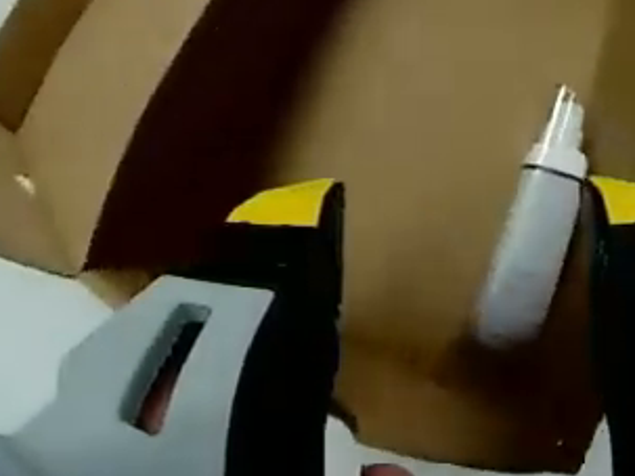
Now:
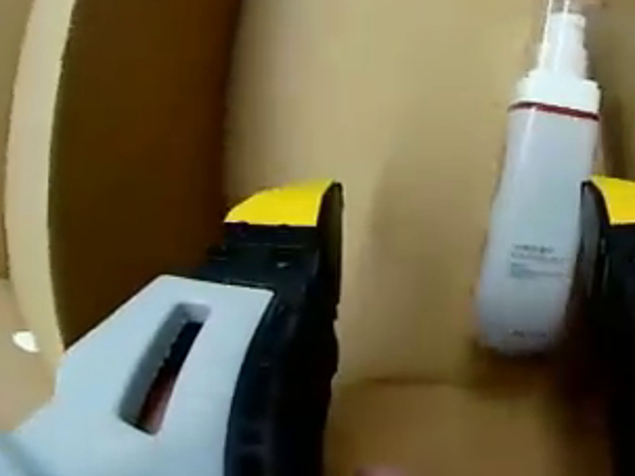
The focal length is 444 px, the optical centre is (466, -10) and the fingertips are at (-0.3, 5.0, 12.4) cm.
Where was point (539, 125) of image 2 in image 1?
[540, 183]
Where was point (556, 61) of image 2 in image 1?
[559, 137]
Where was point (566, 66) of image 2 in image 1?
[567, 141]
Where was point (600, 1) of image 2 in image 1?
[603, 104]
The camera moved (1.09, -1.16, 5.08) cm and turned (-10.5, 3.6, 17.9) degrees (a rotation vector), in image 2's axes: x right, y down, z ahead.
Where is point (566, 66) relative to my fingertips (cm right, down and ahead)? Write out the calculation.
Same point in image 1: (567, 141)
Lens distortion: too large to triangulate
Depth ~ 13.3 cm
Right of the camera = (x - centre x) * depth / focal length = (566 - 466) * 13.3 / 444 = 3.0 cm
Down from the camera = (y - centre y) * depth / focal length = (66 - (-10)) * 13.3 / 444 = 2.3 cm
Offset = (right, down, depth) - fingertips = (3.0, 2.3, 13.3) - (-0.3, 5.0, 12.4) = (3.3, -2.7, 0.9) cm
Between the fingers? no
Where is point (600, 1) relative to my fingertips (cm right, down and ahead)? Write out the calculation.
Same point in image 1: (603, 104)
Lens distortion: too large to triangulate
Depth ~ 16.4 cm
Right of the camera ~ 5.1 cm
Down from the camera ~ 0.4 cm
Offset = (right, down, depth) - fingertips = (5.1, 0.4, 16.4) - (-0.3, 5.0, 12.4) = (5.4, -4.6, 4.0) cm
Between the fingers? no
